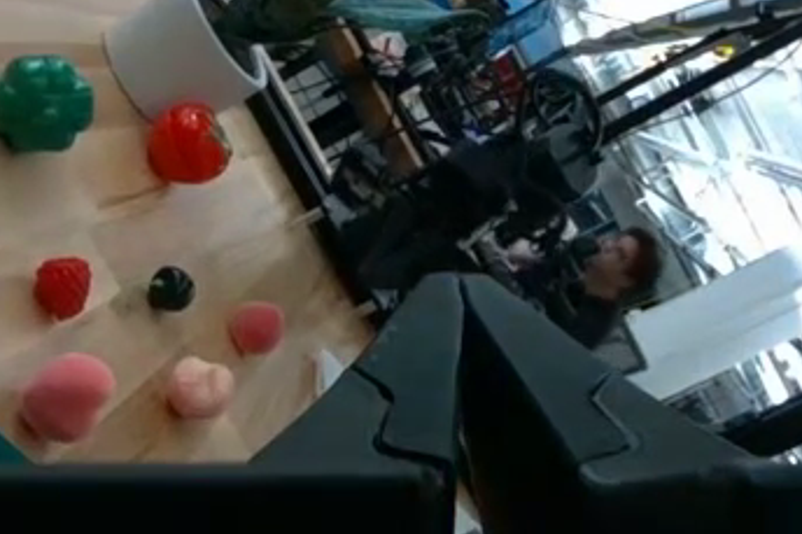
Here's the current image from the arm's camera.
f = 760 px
the pot at (176,68) distance from the small red tomato at (187,136): 55 mm
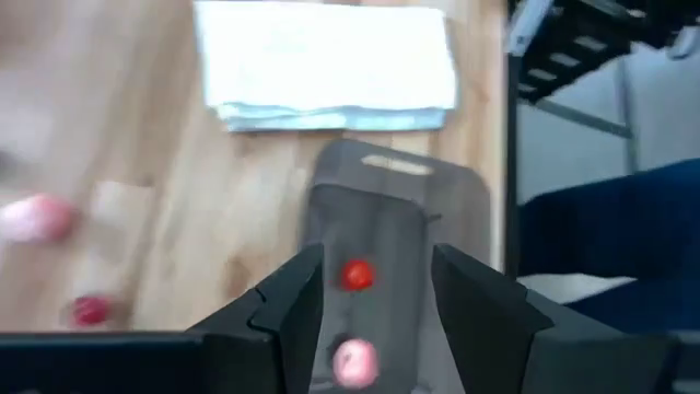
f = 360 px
the red cherry tomato at (358,271) distance from the white towel at (314,66): 192 mm
